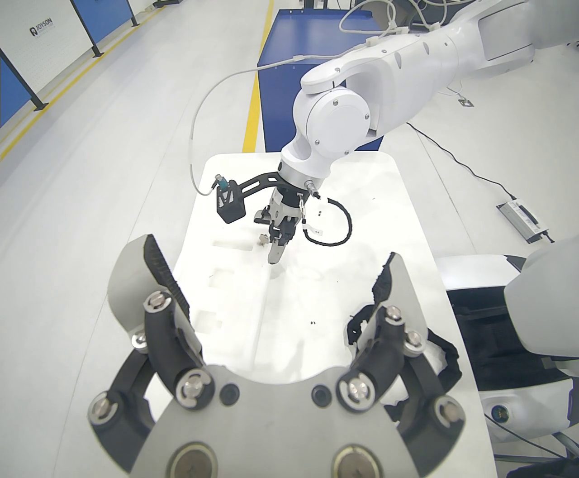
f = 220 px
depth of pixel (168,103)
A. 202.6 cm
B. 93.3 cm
A
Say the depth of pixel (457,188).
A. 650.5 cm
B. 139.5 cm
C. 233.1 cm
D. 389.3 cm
B
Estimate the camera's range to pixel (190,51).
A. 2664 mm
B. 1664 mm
A
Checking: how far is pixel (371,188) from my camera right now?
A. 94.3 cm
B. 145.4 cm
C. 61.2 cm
C
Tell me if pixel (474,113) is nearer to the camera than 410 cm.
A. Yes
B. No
A
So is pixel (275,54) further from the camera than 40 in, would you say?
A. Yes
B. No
B
